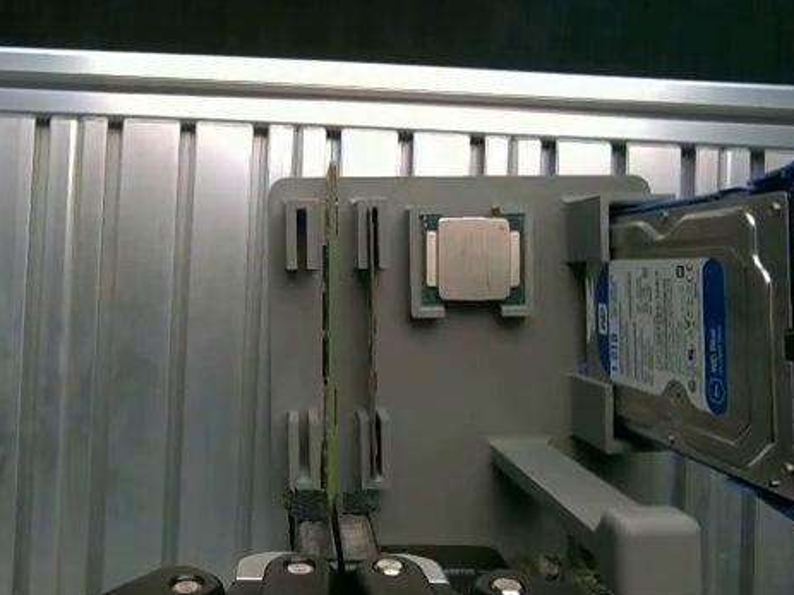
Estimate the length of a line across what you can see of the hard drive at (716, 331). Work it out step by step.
Physical size ≈ 10.1 cm
Endpoints: (716, 198), (716, 468)
Apparent size = 468 - 198 = 270 px
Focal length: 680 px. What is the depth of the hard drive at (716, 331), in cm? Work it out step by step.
Distance from the camera = focal length · physical size / apparent size = 680 · 10.1 / 270 = 25.4 cm
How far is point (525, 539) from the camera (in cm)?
35.6
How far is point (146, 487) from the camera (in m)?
0.362
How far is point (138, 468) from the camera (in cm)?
36.2
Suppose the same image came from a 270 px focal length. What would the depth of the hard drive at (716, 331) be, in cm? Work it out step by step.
Distance from the camera = focal length · physical size / apparent size = 270 · 10.1 / 270 = 10.1 cm
